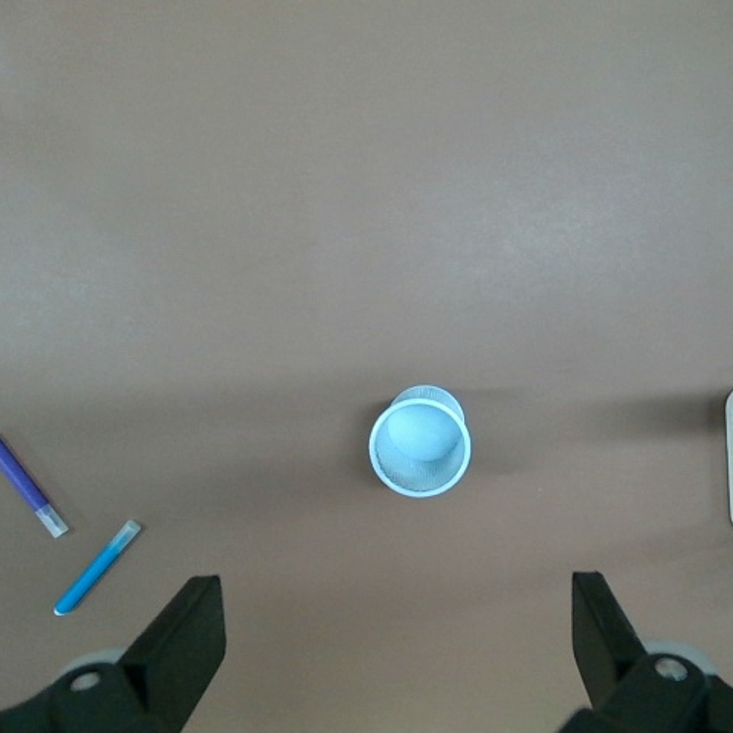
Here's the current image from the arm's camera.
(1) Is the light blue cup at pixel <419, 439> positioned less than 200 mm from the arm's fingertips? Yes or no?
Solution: no
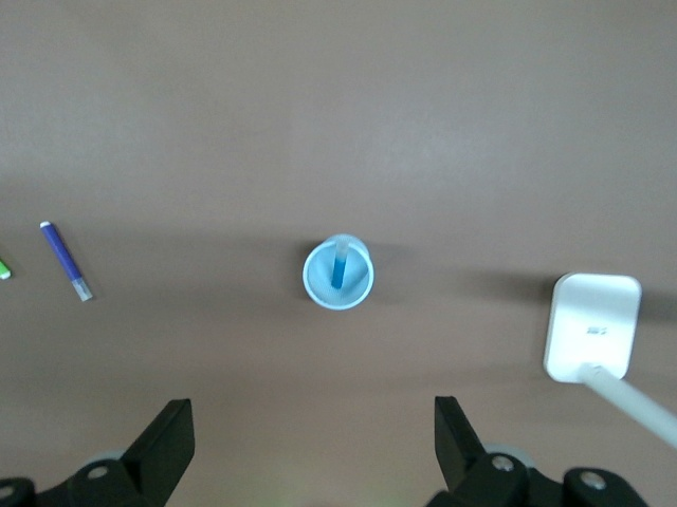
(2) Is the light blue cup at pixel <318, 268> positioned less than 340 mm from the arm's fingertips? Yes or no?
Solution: no
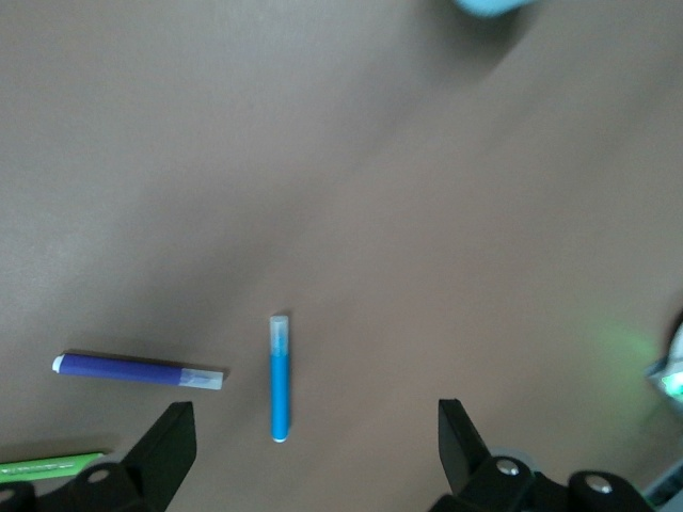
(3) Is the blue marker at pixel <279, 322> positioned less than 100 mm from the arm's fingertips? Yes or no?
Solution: no
